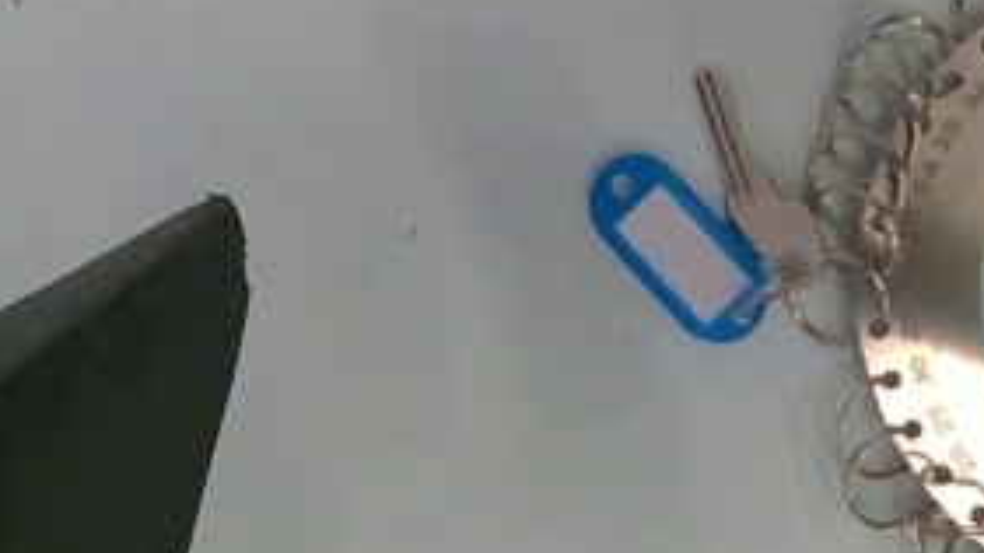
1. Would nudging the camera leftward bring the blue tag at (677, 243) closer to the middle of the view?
No
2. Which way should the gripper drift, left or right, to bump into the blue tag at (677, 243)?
Right
